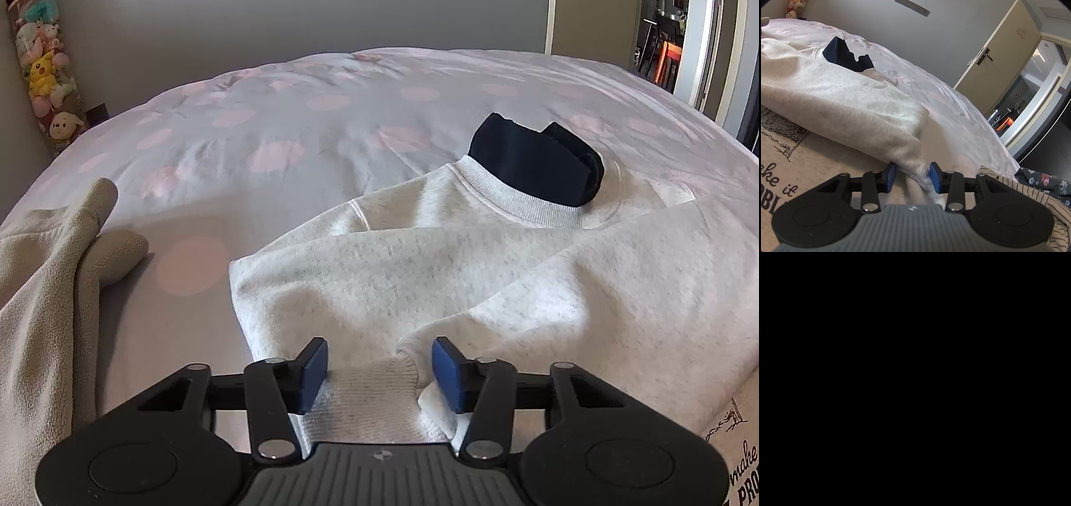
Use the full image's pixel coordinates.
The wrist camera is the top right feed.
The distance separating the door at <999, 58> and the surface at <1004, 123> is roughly 1.94 metres.
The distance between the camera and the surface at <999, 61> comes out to 1.48 metres.
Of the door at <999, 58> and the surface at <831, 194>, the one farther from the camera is the door at <999, 58>.
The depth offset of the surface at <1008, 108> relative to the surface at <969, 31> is 2.49 metres.
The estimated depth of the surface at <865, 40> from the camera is 0.78 metres.
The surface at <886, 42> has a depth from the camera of 1.46 metres.
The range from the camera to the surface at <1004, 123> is 2.92 metres.
